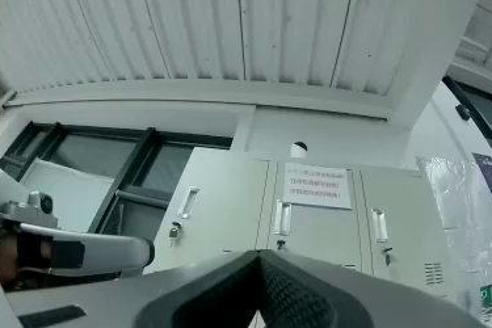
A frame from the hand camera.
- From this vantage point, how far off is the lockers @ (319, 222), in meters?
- 0.546 meters
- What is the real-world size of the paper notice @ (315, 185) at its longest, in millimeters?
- 215 millimeters
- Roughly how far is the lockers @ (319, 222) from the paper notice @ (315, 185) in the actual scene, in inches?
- 4.8 inches
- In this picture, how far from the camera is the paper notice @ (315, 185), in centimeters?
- 62.1 centimeters
